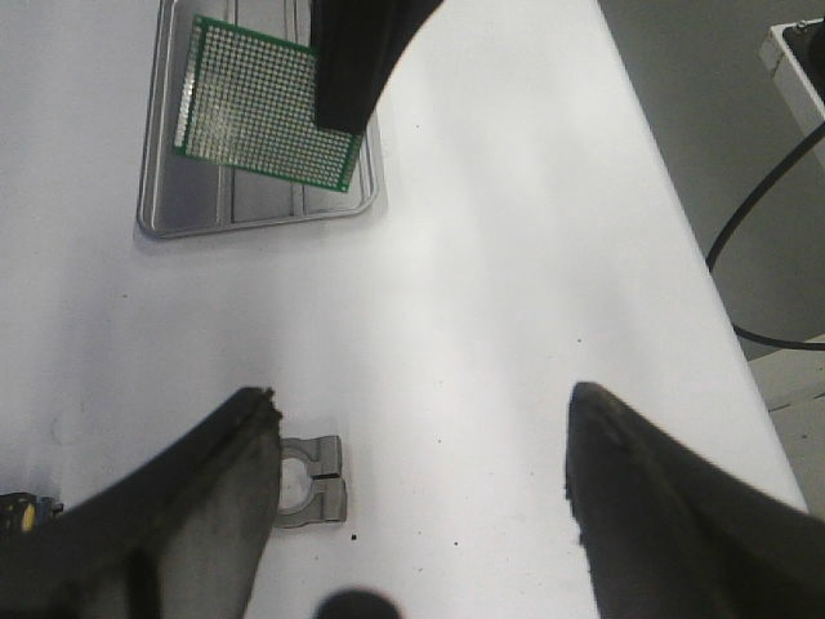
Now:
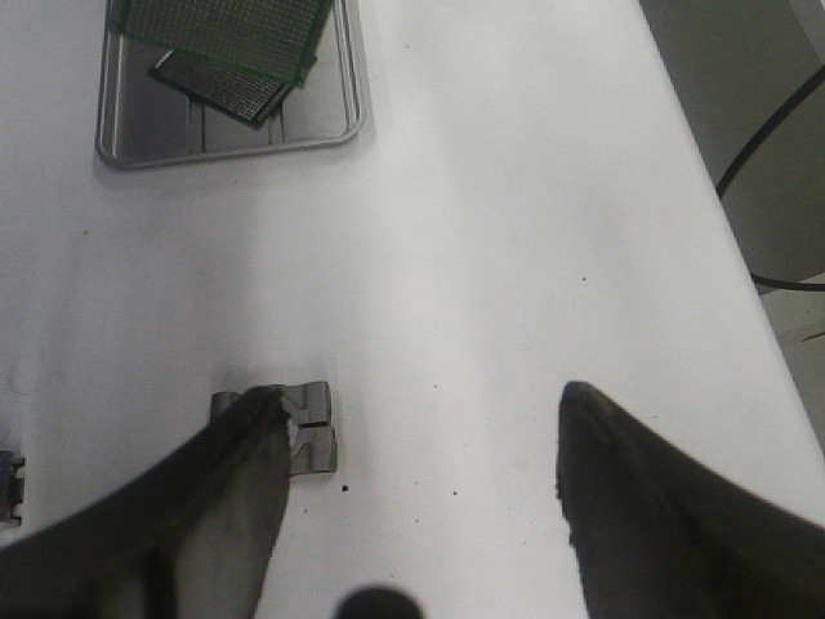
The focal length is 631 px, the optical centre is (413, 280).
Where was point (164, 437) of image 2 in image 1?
hidden
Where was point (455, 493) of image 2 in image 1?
[456, 543]
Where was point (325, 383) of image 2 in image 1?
[337, 437]
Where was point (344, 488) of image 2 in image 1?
[353, 537]
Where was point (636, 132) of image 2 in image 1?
[627, 204]
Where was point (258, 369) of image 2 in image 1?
hidden
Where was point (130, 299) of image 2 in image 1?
[163, 358]
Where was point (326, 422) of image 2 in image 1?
[337, 474]
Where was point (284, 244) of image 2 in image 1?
[302, 307]
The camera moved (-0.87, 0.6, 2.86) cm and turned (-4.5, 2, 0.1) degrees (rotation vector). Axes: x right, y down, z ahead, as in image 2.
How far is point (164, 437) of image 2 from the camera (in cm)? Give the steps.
In image 1: hidden, so can't triangulate
Depth by eye ≈ 29.1 cm
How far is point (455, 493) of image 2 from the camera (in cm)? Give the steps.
In image 1: (456, 543)
Lens distortion: small
With the camera's turn undone = (456, 543) rotated by (4.5, -2, -0.1) degrees = (433, 486)
Shift in x = 433 − 455 = -22 px
Pixels from centre = 433 − 413 = 20 px
Depth = (focal length × move right − pixels from centre × move ahead) / shift = (631 × (-0.87) − 20 × 2.86) / (-22) = (-548.97 − 57.2) / (-22) = -606.17 / (-22) = 27.6 cm
